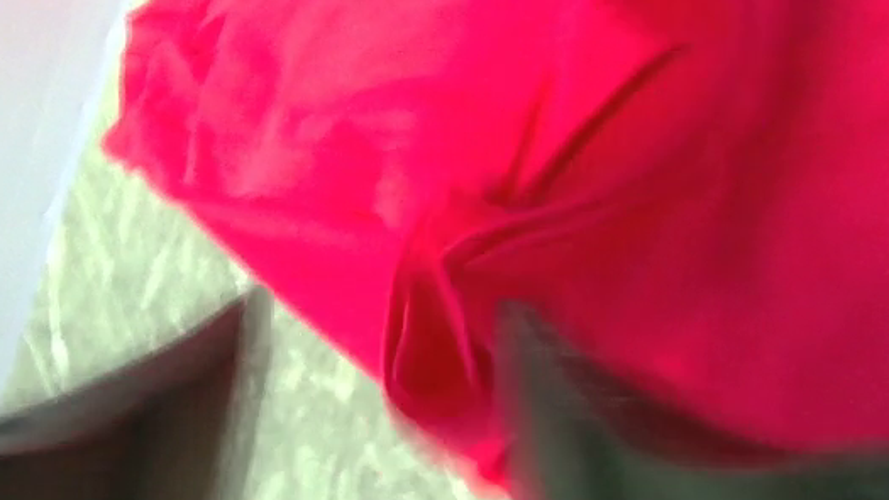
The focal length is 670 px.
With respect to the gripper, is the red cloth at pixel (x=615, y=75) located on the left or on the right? right
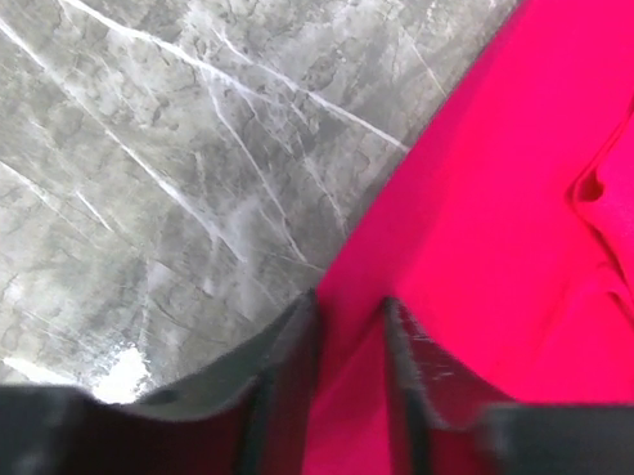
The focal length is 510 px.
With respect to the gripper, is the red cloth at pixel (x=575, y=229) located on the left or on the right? right
